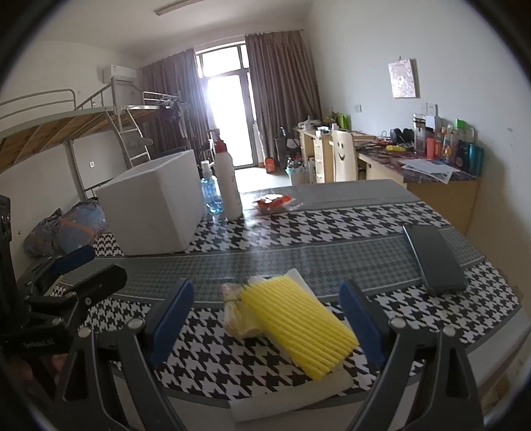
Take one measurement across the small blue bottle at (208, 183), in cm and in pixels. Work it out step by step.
Actual size ≈ 13.2 cm
Edges: (203, 160), (216, 214)
Size in pixels = √((216 − 203)² + (214 − 160)²) = 56 px
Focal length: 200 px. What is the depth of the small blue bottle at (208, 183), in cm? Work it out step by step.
Depth = focal length × actual size / size in pixels = 200 × 13.2 / 56 = 47.1 cm
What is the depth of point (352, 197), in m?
0.462
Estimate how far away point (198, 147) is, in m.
3.516
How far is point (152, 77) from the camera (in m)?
2.788
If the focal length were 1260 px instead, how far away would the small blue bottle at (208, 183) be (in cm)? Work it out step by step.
Depth = focal length × actual size / size in pixels = 1260 × 13.2 / 56 = 297.0 cm
